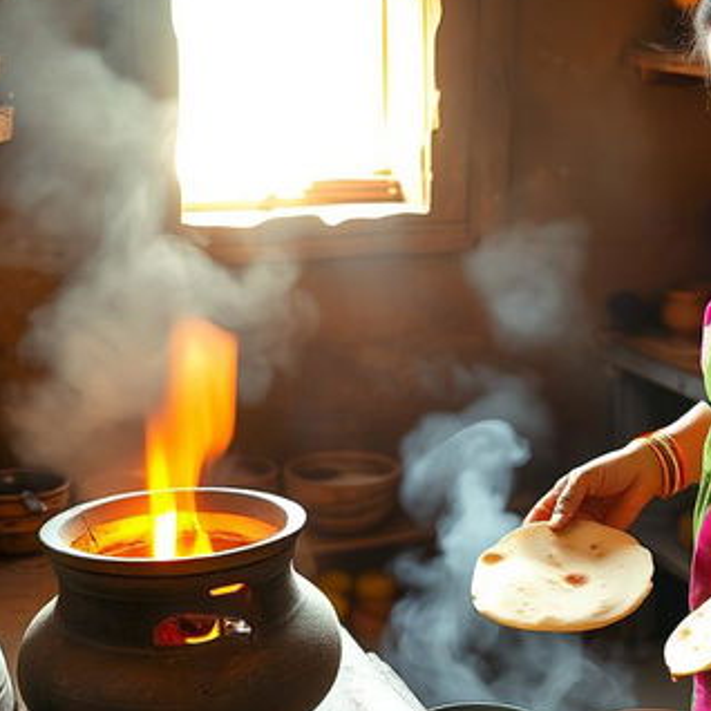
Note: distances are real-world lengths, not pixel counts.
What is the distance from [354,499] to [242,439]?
469 mm

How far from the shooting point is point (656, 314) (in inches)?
188

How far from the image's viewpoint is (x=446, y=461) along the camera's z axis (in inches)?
183

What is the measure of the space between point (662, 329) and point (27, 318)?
7.11ft

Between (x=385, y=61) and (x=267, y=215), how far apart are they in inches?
33.2

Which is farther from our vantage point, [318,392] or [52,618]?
[318,392]

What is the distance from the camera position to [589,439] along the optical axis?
489cm

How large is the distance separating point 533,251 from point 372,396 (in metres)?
0.77

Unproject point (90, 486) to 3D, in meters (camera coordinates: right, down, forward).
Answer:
(-0.80, 0.39, 4.10)

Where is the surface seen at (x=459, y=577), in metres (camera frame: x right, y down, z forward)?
(0.35, 0.75, 4.51)

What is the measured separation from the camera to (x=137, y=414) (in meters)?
4.26

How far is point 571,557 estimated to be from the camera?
7.54 feet

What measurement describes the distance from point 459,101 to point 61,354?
1543 millimetres

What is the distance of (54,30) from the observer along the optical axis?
13.0 feet

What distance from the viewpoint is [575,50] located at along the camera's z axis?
15.0 feet

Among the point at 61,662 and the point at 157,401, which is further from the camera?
the point at 157,401

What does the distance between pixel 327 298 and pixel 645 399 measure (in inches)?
47.7

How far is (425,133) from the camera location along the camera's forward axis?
4486 millimetres

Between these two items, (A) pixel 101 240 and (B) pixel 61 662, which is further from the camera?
(A) pixel 101 240

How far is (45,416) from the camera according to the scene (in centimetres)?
416

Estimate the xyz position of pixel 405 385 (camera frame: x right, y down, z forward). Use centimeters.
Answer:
(18, 10, 463)
